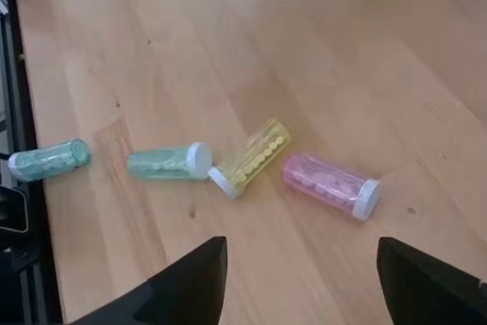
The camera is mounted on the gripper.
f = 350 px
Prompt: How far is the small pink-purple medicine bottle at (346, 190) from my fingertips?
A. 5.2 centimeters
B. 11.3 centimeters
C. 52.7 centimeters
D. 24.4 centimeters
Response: B

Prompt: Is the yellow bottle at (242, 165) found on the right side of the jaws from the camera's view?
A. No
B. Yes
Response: A

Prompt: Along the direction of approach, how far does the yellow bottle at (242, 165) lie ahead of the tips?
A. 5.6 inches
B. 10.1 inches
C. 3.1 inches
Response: A

